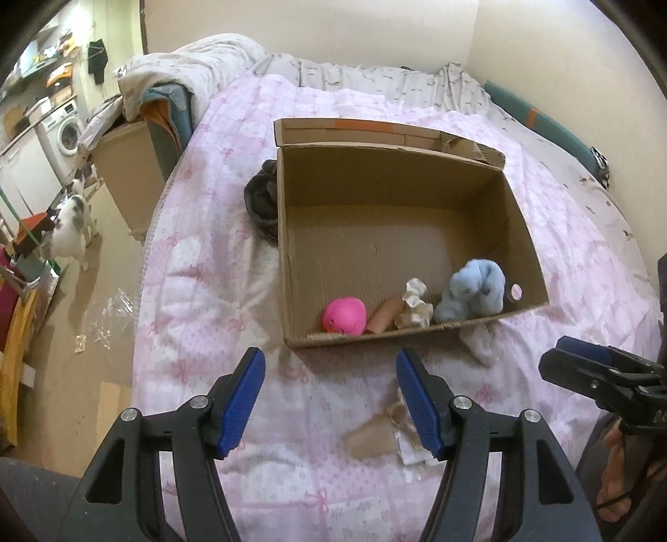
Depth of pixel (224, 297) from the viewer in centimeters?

28.0 cm

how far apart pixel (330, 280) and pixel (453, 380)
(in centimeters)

17.6 cm

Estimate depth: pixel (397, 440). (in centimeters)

20.0 cm

